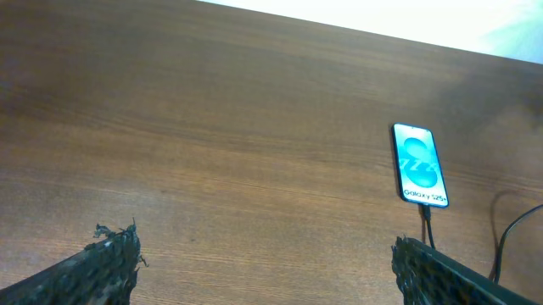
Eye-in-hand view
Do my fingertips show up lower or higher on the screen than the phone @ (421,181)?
The fingertips are lower in the frame.
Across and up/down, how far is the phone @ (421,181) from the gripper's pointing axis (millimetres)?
You'd move 245 millimetres right and 168 millimetres down.
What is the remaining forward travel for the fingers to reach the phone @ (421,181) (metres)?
0.312 metres forward.
